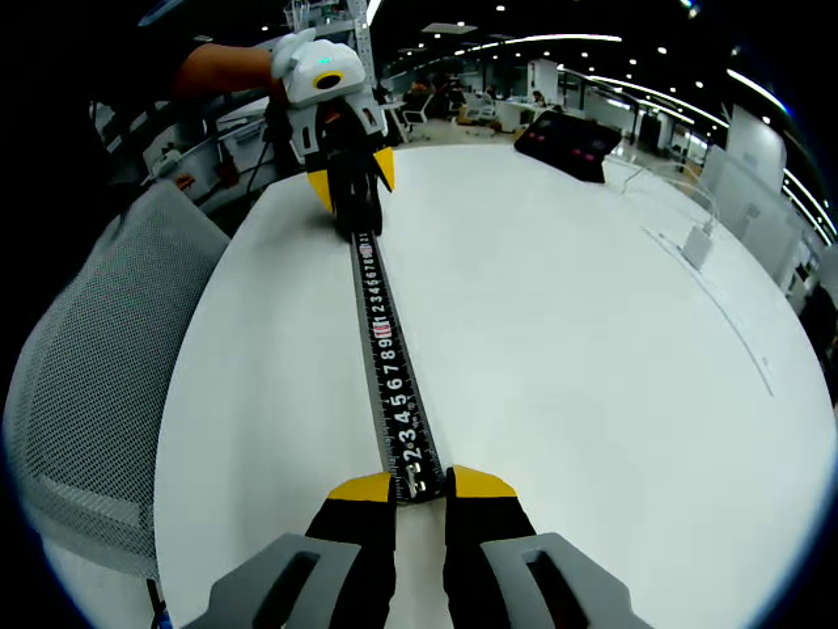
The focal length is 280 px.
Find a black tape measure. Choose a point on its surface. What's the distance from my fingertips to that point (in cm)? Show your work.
Where the fingertips would meet: pixel (430, 460), depth ≈ 12.5 cm
Black tape measure: pixel (402, 429), depth ≈ 13.0 cm
Forward = object depth - fingertip depth = 13.0 - 12.5 = 0.5 cm
Right of the fingertips ≈ -1.3 cm
Down from the fingertips ≈ -1.5 cm
Straight-line distance = √(forward² + right² + down²) = √(0.5² + (-1.3)² + (-1.5)²) = 2.0 cm
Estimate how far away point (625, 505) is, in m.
0.100
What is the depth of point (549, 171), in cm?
39.9
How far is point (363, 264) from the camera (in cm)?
22.2
